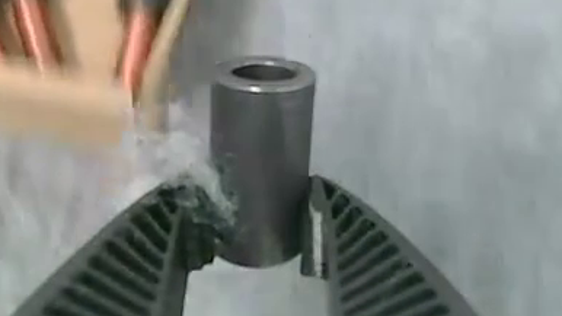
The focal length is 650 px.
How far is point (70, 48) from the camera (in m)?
0.212
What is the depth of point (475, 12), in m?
0.248
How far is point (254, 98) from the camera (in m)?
0.110
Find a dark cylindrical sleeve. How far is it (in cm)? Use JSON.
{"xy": [261, 143], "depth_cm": 11.2}
